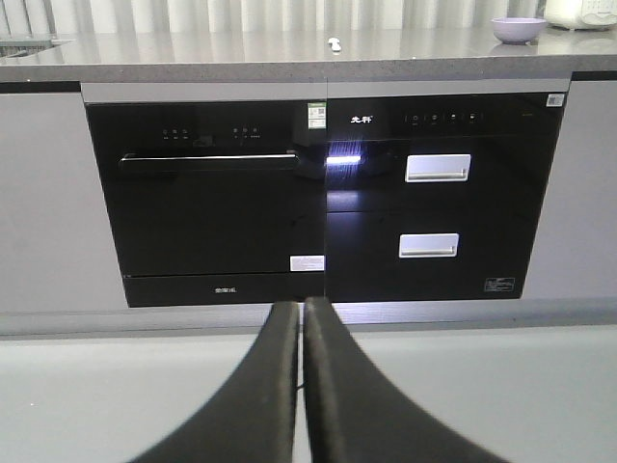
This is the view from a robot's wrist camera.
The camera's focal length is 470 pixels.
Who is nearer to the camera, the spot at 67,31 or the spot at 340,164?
spot at 340,164
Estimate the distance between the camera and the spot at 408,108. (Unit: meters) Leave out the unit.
1.17
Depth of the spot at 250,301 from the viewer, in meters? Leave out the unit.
1.43
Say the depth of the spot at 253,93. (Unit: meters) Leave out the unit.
1.15
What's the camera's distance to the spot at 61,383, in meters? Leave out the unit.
1.31
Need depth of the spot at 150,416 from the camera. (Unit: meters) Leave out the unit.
1.20
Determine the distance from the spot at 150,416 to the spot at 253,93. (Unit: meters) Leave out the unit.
0.83
